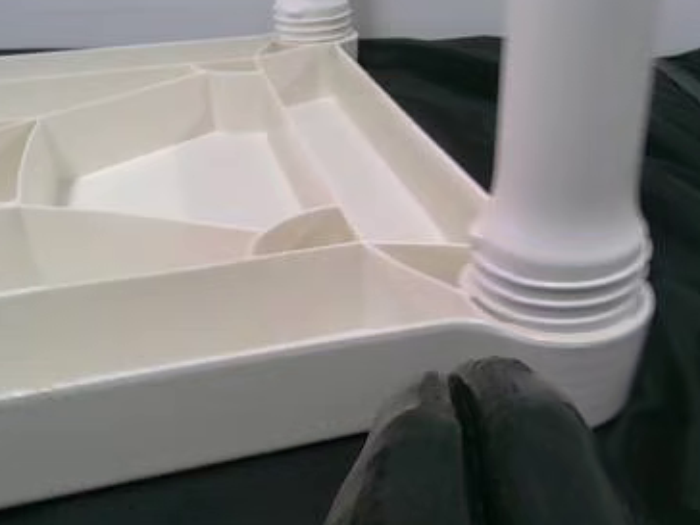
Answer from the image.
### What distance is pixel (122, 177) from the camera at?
Pixel (122, 177) sits about 36.9 cm away.

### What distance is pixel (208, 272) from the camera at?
Pixel (208, 272) sits about 20.9 cm away.

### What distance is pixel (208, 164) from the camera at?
Pixel (208, 164) sits about 38.1 cm away.

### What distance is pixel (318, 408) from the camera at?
Pixel (318, 408) sits about 20.7 cm away.

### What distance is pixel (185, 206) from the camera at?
Pixel (185, 206) sits about 34.0 cm away.

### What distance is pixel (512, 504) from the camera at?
Pixel (512, 504) sits about 6.1 cm away.

